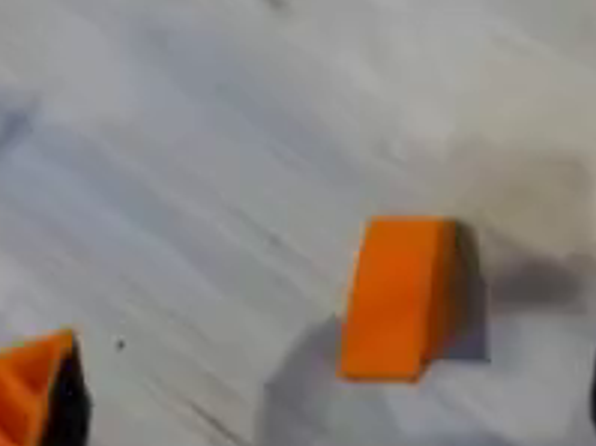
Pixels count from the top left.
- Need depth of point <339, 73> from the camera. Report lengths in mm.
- Around 345 mm.
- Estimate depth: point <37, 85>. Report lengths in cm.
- Around 36.9 cm.
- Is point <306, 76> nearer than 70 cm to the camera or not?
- Yes.
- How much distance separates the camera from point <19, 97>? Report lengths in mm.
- Around 370 mm.
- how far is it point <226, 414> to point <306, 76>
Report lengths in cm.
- Around 11.2 cm.
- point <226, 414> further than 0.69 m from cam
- No.
